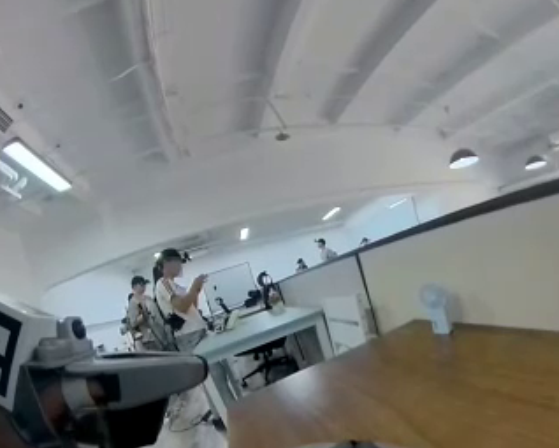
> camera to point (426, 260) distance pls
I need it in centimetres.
64.3 cm
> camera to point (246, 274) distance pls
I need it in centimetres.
531.9 cm
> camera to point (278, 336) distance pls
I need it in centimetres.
144.1 cm
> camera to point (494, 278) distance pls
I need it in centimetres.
42.9 cm
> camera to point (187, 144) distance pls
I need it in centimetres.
435.8 cm
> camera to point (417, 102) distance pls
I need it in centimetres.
436.7 cm
